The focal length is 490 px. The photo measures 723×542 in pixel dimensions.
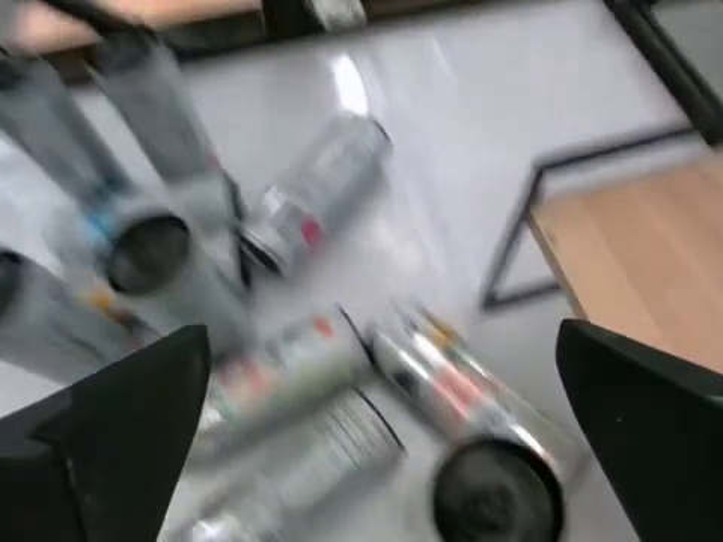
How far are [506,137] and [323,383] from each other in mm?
311

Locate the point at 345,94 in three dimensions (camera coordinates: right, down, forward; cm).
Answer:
(-1.8, -19.2, 52.8)

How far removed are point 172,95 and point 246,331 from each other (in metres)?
0.188

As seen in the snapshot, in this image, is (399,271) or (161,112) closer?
(161,112)

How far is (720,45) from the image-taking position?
523 millimetres

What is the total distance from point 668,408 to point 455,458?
0.146 m

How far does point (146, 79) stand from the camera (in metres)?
0.335

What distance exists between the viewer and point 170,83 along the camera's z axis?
1.164 feet

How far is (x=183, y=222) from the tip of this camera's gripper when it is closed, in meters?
0.199

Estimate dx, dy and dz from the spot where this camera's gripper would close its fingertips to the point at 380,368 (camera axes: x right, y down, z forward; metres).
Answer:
(0.009, 0.053, 0.251)

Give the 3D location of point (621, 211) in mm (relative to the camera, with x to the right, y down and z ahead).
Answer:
(141, -32, 272)

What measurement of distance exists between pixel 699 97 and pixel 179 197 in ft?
1.637

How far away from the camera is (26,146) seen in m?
0.353

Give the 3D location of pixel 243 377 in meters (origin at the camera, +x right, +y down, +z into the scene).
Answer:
(-0.081, 0.072, 0.328)

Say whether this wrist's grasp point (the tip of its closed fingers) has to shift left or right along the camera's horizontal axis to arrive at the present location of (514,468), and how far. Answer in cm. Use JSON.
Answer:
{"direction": "right", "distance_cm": 5.9}

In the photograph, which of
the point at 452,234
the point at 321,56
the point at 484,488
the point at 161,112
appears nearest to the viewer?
the point at 484,488

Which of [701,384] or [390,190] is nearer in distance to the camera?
[701,384]

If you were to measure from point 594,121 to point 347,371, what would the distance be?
1.177 ft

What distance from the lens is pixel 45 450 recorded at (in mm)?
56

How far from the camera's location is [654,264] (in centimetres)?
25.7

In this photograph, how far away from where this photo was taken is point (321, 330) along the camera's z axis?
13.55 inches

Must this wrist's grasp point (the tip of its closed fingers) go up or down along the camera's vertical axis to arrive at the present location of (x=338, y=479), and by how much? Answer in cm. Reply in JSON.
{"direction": "down", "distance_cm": 11.0}

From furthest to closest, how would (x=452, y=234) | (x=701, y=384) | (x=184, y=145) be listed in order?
1. (x=452, y=234)
2. (x=184, y=145)
3. (x=701, y=384)

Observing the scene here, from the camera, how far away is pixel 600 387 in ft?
0.304

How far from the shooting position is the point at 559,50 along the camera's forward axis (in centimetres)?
54.3

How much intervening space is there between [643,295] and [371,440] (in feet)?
0.570

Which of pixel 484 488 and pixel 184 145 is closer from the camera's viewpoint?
pixel 484 488
